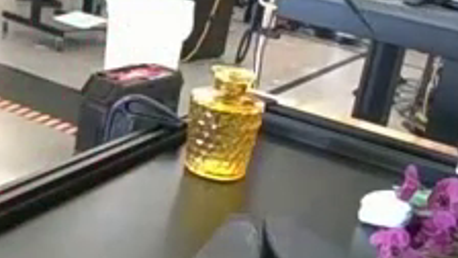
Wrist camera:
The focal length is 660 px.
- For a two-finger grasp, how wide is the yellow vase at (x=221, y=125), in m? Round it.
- roughly 0.07m
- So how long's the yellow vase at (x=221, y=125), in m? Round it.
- roughly 0.11m
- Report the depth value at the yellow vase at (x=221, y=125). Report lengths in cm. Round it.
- roughly 62cm
